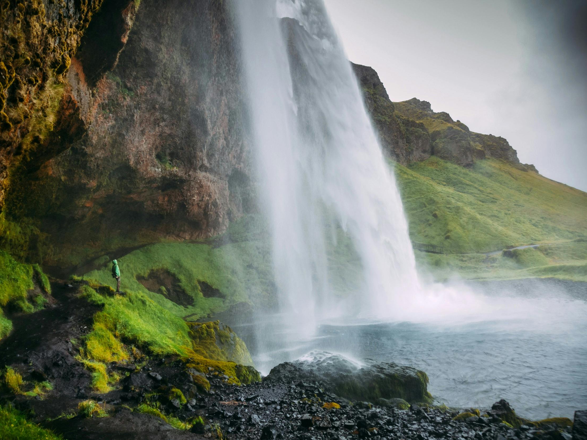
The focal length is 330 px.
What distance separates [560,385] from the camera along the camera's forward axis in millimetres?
13947

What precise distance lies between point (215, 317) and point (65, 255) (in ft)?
46.1

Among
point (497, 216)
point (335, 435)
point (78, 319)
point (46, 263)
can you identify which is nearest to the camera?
point (335, 435)

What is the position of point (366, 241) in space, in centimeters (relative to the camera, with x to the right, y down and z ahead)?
(925, 273, 4194)

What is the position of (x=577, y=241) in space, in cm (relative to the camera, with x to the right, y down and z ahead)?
(5295, 405, 6302)

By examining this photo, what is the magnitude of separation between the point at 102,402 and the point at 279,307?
32.2m

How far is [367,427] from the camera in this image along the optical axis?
8.60 metres

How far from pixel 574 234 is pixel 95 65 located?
98.0 m

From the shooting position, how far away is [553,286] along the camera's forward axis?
3947 centimetres

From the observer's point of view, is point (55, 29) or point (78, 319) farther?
point (78, 319)

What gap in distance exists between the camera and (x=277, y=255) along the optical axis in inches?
1776

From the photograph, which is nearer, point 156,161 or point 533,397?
point 533,397

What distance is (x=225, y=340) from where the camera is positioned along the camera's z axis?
57.4 ft

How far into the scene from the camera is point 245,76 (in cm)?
3818

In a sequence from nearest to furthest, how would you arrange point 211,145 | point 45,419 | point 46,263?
1. point 45,419
2. point 46,263
3. point 211,145

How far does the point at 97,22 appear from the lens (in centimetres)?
1402

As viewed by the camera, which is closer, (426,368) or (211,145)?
(426,368)

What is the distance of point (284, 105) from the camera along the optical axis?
42642 mm

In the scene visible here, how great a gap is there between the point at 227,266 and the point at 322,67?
30369 millimetres

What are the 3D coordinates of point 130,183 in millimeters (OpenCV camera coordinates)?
(-13366, -3008, 26172)

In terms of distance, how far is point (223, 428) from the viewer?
7.63 meters

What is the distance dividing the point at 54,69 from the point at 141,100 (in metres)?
16.3

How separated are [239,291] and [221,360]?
958 inches
